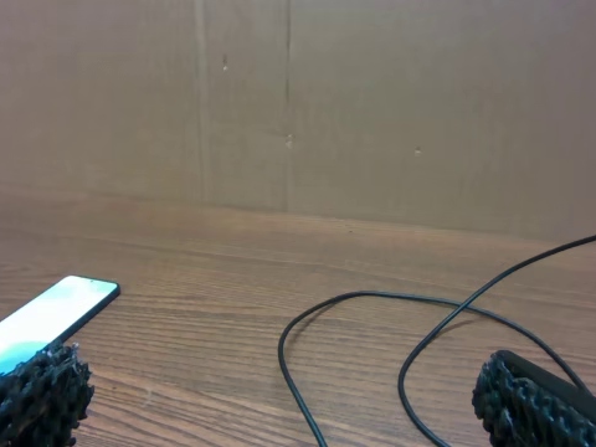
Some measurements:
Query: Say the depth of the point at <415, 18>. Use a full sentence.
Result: Seen from the camera, the point at <415, 18> lies at a depth of 509 mm.
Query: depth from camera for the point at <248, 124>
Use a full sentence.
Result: The distance from the camera to the point at <248, 124> comes out to 616 mm.
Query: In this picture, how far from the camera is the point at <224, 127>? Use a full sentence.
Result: Looking through the camera, the point at <224, 127> is about 628 mm away.
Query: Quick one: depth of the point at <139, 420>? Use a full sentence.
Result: From where the picture was taken, the point at <139, 420> is about 305 mm away.
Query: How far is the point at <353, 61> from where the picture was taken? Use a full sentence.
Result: The range from the camera to the point at <353, 61> is 546 mm.
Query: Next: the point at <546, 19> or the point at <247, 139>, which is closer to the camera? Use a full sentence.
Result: Comparing the point at <546, 19> and the point at <247, 139>, the smaller distance from the camera belongs to the point at <546, 19>.
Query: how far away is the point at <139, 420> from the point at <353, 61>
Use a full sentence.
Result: The real-world distance between the point at <353, 61> and the point at <139, 420> is approximately 484 mm.
